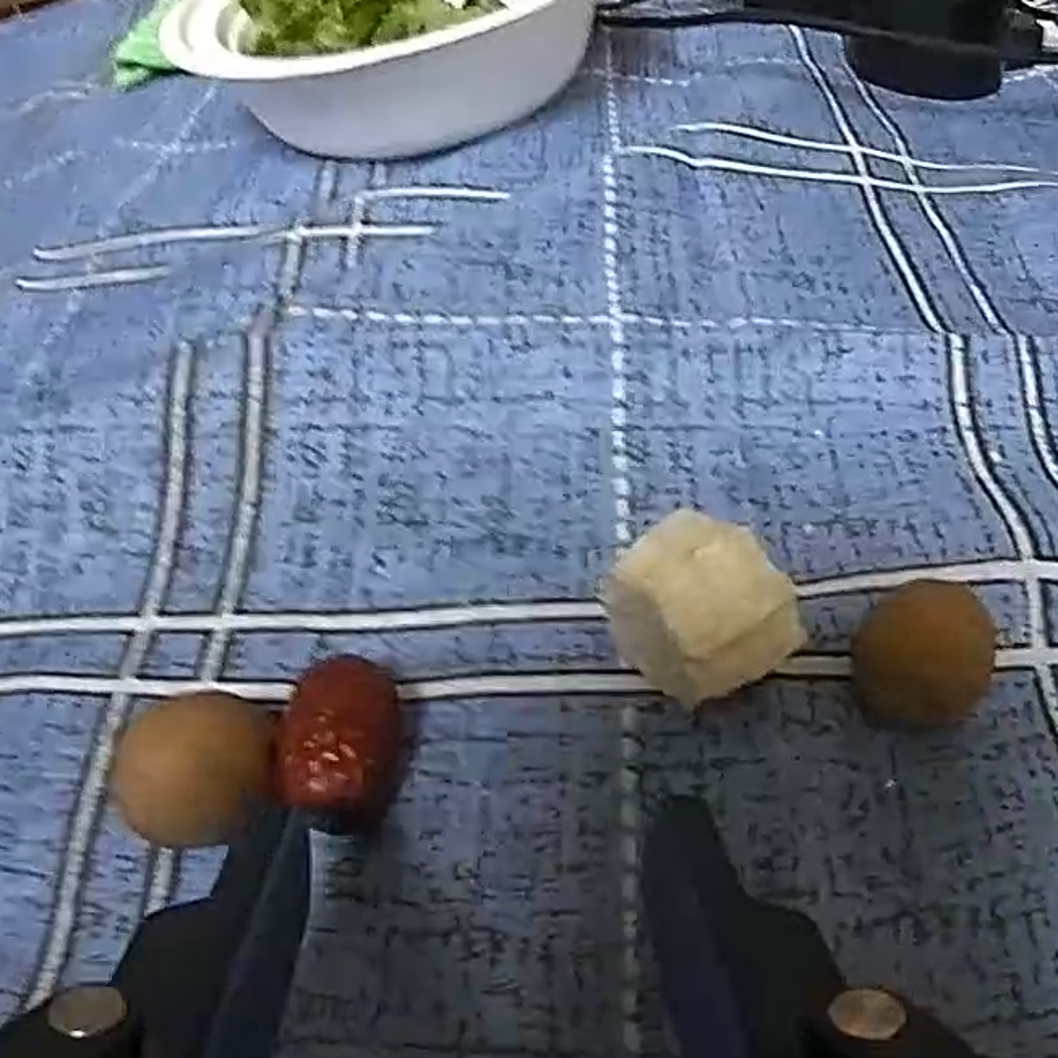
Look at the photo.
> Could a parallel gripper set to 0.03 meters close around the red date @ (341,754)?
Yes.
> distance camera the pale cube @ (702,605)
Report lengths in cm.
It's about 13.2 centimeters away.
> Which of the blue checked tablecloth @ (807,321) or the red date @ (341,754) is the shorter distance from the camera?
That's the red date.
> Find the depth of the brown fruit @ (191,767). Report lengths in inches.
About 5.2 inches from the camera.
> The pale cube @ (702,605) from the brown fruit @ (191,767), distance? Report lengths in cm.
Around 7.3 centimeters, point to point.
